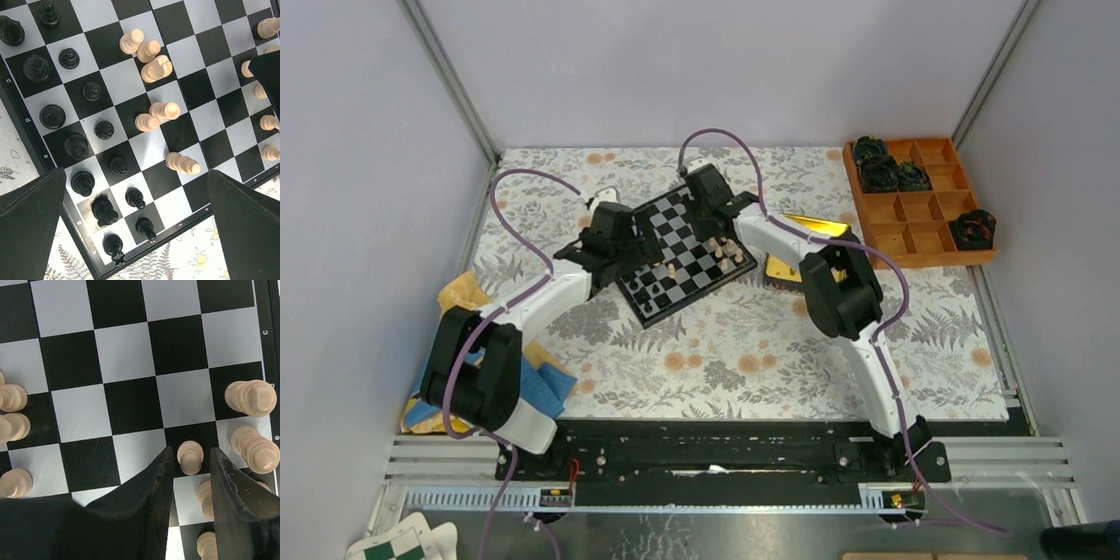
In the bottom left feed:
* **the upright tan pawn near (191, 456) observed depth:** 0.155 m.
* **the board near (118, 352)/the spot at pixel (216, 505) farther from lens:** The board near (118, 352).
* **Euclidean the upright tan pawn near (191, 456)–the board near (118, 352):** 0.074 m.
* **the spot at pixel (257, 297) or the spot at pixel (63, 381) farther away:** The spot at pixel (63, 381).
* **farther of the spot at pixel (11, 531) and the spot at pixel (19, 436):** The spot at pixel (19, 436).
